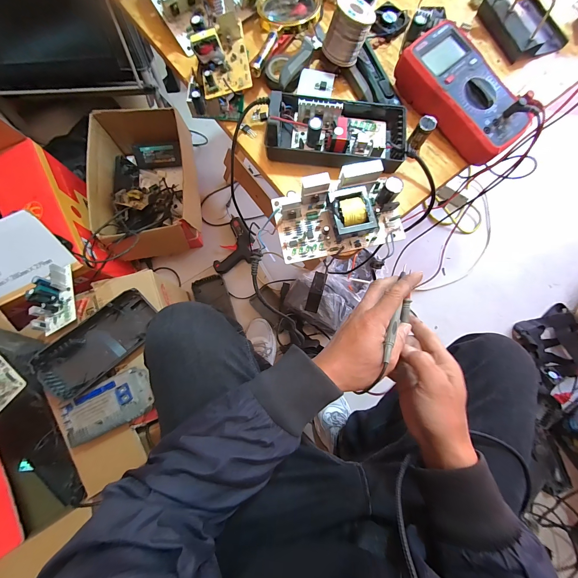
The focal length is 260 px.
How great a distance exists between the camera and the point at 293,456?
1.179 ft

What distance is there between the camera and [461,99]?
335 mm

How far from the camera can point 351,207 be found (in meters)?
0.302

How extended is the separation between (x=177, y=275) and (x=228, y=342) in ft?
2.021

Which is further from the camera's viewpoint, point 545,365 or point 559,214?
point 559,214

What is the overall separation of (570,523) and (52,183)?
1.665 meters

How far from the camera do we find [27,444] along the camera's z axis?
2.181 ft

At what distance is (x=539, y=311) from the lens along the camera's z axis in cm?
87.6

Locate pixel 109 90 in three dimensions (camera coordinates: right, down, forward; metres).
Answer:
(-0.616, -0.678, 0.900)

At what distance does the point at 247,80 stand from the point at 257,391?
38.5 cm

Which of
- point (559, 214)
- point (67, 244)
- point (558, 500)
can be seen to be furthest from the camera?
point (559, 214)

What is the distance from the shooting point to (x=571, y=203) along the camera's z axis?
3.273 feet

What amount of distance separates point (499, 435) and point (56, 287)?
82.2 centimetres

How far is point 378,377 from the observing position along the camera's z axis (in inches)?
11.11

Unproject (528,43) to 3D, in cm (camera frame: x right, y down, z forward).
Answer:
(34.6, -35.4, 38.0)

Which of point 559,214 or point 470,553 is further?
point 559,214

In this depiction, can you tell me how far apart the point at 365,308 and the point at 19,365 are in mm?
603

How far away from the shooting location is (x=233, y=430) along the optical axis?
273 mm

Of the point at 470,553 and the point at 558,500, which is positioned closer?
the point at 470,553

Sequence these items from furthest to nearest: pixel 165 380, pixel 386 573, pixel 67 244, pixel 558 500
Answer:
pixel 558 500
pixel 67 244
pixel 165 380
pixel 386 573

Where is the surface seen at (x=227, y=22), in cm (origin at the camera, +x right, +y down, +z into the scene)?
(-7.8, -33.8, 33.4)

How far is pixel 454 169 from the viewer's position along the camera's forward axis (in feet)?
1.196

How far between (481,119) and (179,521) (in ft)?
1.808
